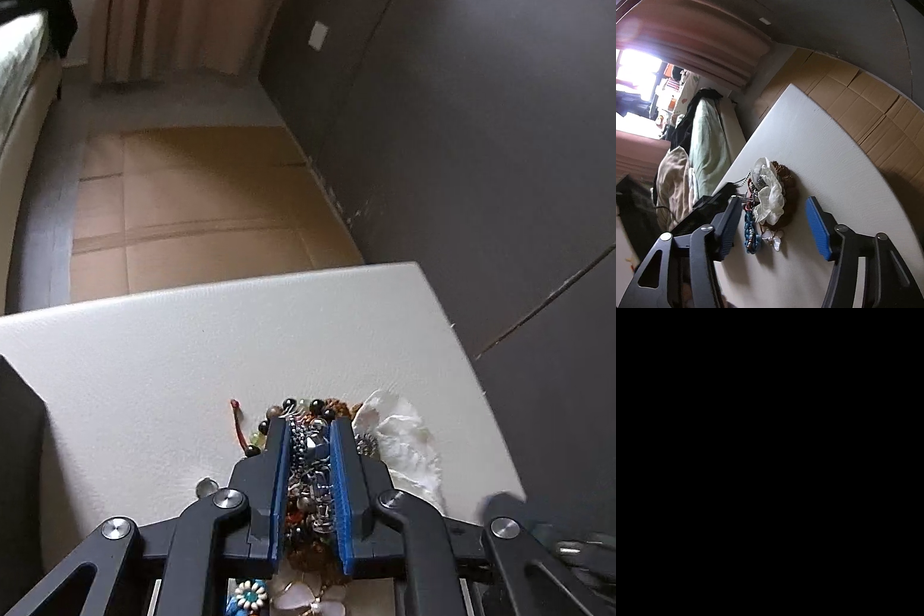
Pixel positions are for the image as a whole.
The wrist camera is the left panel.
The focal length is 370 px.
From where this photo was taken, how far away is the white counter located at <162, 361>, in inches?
roughly 7.3 in
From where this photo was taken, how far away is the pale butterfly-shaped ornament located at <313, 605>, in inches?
roughly 5.2 in
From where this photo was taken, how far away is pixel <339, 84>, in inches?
roughly 34.7 in
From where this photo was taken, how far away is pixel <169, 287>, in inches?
roughly 28.1 in
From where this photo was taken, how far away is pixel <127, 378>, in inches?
roughly 6.8 in
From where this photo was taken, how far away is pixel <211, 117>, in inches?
roughly 43.5 in
